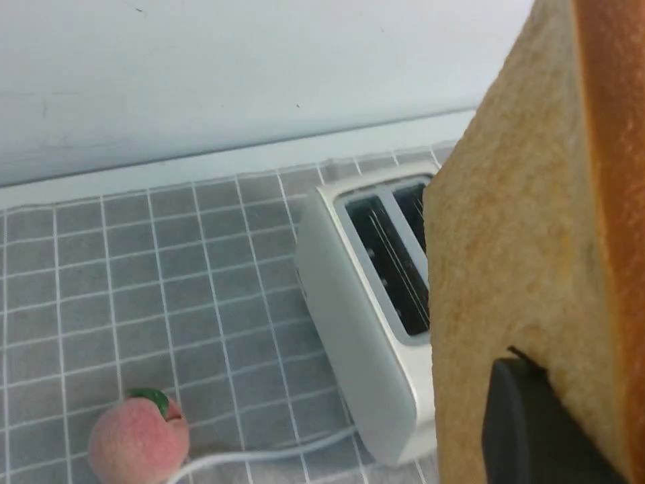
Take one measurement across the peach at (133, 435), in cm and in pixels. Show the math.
Physical size ≈ 7.5 cm
Edge pixels: (90, 435), (189, 435)
Size in pixels = 189 − 90 = 99 px
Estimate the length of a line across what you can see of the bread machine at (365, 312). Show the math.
Physical size ≈ 22.5 cm
Edge pixels: (365, 445), (366, 172)
Size in pixels = √((366 − 365)² + (445 − 172)²) = 273 px
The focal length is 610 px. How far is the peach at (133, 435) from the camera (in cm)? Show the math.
Distance = focal length × physical size / size in pixels = 610 × 7.5 / 99 = 46.2 cm
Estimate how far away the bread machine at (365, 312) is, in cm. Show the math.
Distance = focal length × physical size / size in pixels = 610 × 22.5 / 273 = 50.3 cm
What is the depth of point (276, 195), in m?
0.680
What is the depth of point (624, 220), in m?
0.081
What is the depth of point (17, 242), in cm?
60.1
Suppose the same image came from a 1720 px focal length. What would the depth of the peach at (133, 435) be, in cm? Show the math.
Distance = focal length × physical size / size in pixels = 1720 × 7.5 / 99 = 130.3 cm
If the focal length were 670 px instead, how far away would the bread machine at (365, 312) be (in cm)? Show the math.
Distance = focal length × physical size / size in pixels = 670 × 22.5 / 273 = 55.2 cm
